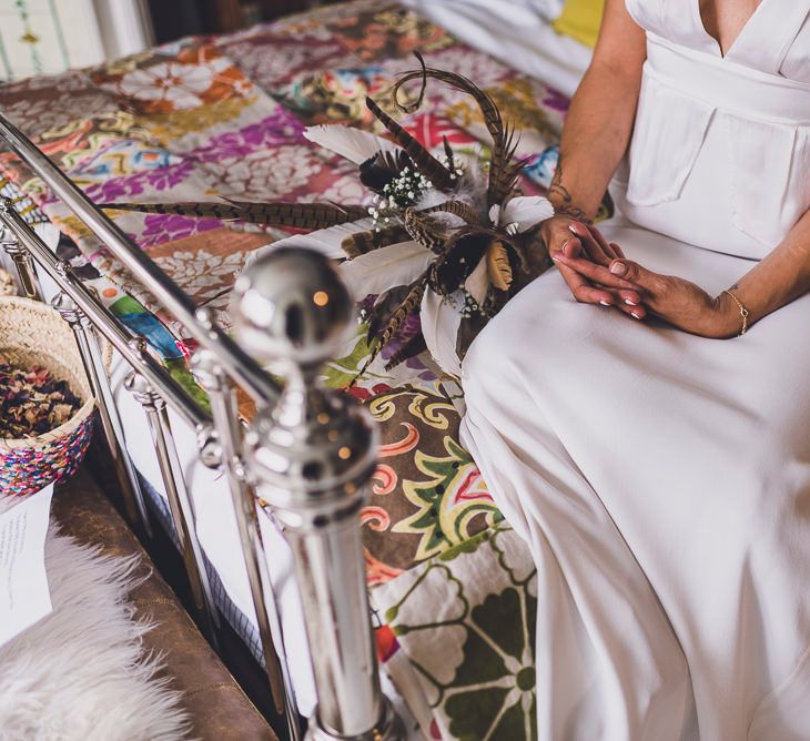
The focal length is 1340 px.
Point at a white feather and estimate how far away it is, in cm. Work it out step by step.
Location: (317, 240)
Endpoints: (245, 257), (372, 227)
Apparent size = sqrt((372 - 245)**2 + (257 - 227)**2) = 130 px
True size ~ 13.1 cm
Distance = focal length * true size / apparent size = 1340 * 13.1 / 130 = 135.0 cm
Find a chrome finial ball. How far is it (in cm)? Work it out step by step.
Location: (292, 307)
Endpoints: (239, 277), (346, 338)
Apparent size = sqrt((346 - 239)**2 + (338 - 277)**2) = 123 px
True size ~ 8.3 cm
Distance = focal length * true size / apparent size = 1340 * 8.3 / 123 = 90.4 cm
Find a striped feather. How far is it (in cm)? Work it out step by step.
Location: (254, 212)
Endpoints: (101, 205), (363, 216)
Apparent size = sqrt((363 - 101)**2 + (216 - 205)**2) = 262 px
True size ~ 26.1 cm
Distance = focal length * true size / apparent size = 1340 * 26.1 / 262 = 133.5 cm
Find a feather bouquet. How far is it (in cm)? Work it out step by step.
Location: (415, 227)
Endpoints: (105, 204), (545, 257)
Apparent size = sqrt((545 - 105)**2 + (257 - 204)**2) = 443 px
True size ~ 45.3 cm
Distance = focal length * true size / apparent size = 1340 * 45.3 / 443 = 137.0 cm
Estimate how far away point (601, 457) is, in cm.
119.5
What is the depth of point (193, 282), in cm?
149.9
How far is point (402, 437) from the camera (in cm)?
126.6
